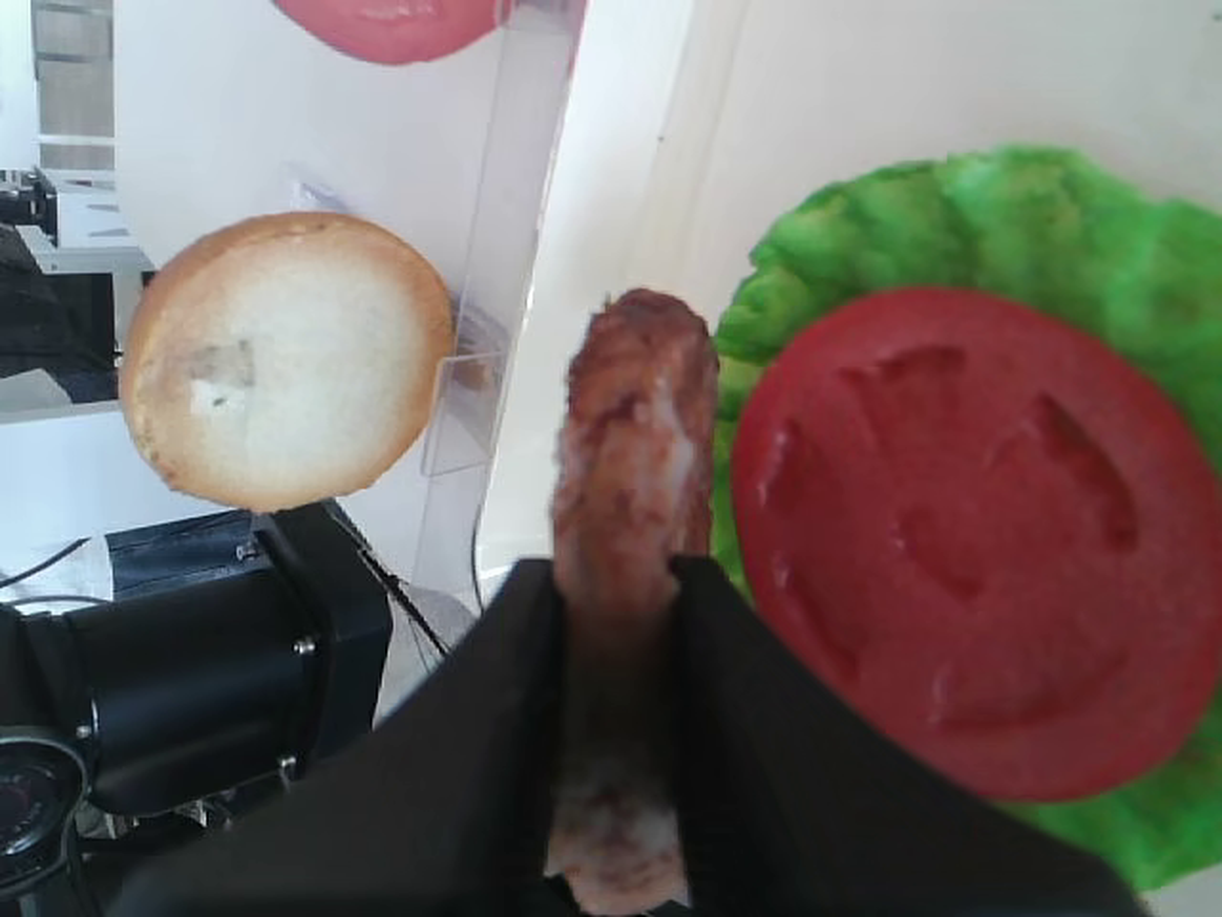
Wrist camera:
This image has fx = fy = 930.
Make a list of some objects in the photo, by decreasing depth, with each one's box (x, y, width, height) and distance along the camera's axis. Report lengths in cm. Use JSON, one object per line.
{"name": "white cutting board", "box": [115, 0, 389, 288], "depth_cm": 45.9}
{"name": "clear plastic tray", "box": [411, 0, 173, 606], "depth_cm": 26.2}
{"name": "white cutting board", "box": [477, 0, 745, 590], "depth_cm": 22.0}
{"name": "red tomato slice", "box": [733, 288, 489, 512], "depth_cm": 14.3}
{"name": "green lettuce leaf", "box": [712, 145, 510, 747], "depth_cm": 13.7}

